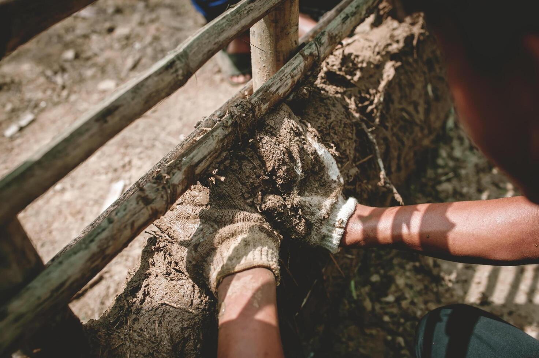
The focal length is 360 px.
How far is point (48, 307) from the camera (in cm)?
31.1
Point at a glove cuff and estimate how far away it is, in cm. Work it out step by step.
Pixel: (337, 223)
Opposite edges: (325, 247), (350, 197)
Size in the image = √((350 - 325)² + (247 - 197)²) = 56 px
True size ≈ 7.3 cm
Depth = focal length · true size / size in the image = 360 · 7.3 / 56 = 46.9 cm
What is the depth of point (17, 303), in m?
0.30
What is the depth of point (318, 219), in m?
0.46
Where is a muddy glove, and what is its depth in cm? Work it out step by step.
Pixel: (302, 182)
Opposite edges: (274, 111), (332, 252)
Size in the image = √((332 - 274)² + (252 - 111)²) = 152 px
True size ≈ 19.6 cm
Depth = focal length · true size / size in the image = 360 · 19.6 / 152 = 46.4 cm
